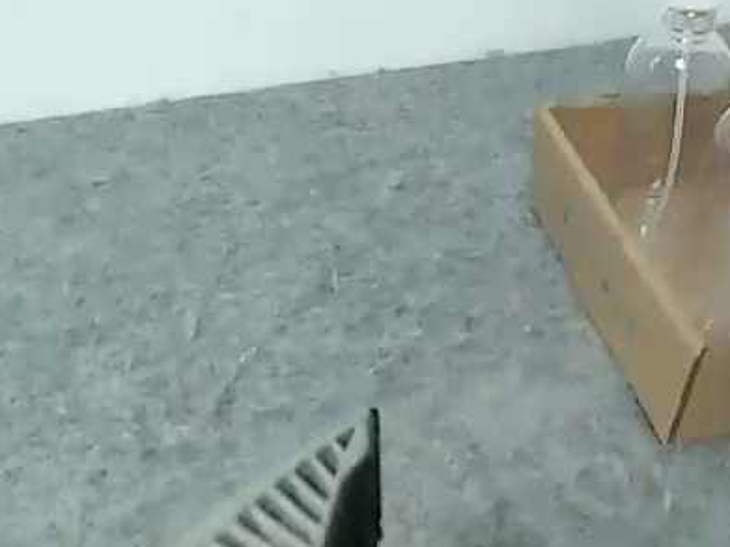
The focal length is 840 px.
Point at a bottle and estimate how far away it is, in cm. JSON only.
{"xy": [674, 62], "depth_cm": 30.0}
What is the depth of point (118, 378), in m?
0.28
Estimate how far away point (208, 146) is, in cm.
37.8
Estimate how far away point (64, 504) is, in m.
0.25
